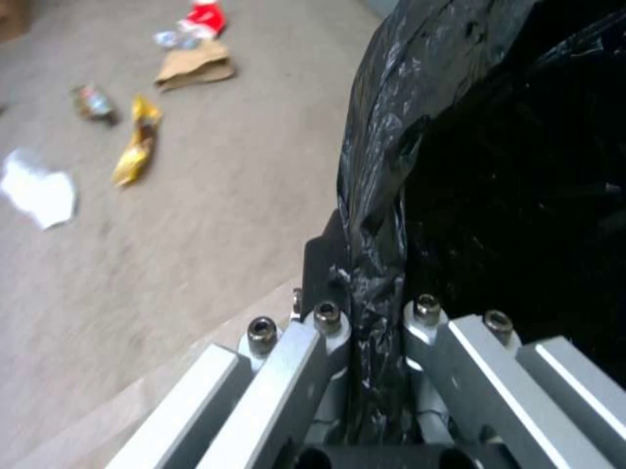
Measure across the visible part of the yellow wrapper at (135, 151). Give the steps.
True size ~ 17.1 cm
Edges: (127, 183), (149, 102)
Apparent size = sqrt((149 - 127)**2 + (183 - 102)**2) = 84 px
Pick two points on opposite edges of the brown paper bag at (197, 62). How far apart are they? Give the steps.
True size ~ 17.5 cm
Edges: (161, 69), (229, 56)
Apparent size = sqrt((229 - 161)**2 + (69 - 56)**2) = 69 px
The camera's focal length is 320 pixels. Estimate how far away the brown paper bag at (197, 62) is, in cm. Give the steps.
Distance = focal length * true size / apparent size = 320 * 17.5 / 69 = 81.2 cm
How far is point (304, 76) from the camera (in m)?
0.742
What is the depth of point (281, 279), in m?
0.505
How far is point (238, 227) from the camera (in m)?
0.568
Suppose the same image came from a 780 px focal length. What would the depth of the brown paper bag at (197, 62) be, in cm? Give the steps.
Distance = focal length * true size / apparent size = 780 * 17.5 / 69 = 197.8 cm
